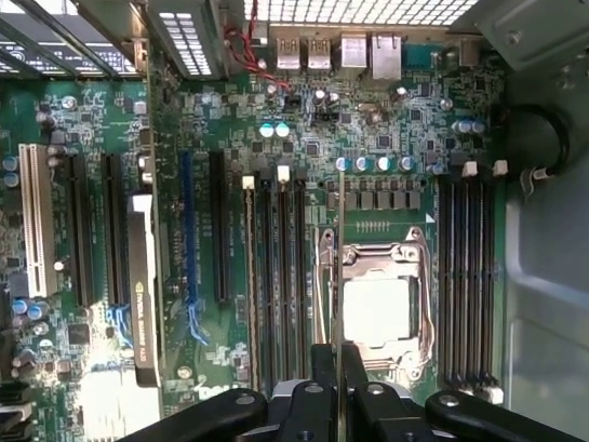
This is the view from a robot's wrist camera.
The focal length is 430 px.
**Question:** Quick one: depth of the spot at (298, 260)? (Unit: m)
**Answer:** Around 0.26 m.

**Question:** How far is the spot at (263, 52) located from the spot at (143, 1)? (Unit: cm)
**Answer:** Around 10 cm.

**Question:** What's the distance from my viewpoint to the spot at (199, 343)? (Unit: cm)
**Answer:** Around 27 cm.

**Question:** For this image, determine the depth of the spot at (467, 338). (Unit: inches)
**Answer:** Around 11 in.

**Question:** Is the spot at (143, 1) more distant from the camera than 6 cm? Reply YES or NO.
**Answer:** YES.

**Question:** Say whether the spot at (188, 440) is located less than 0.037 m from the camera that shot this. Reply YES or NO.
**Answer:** NO.

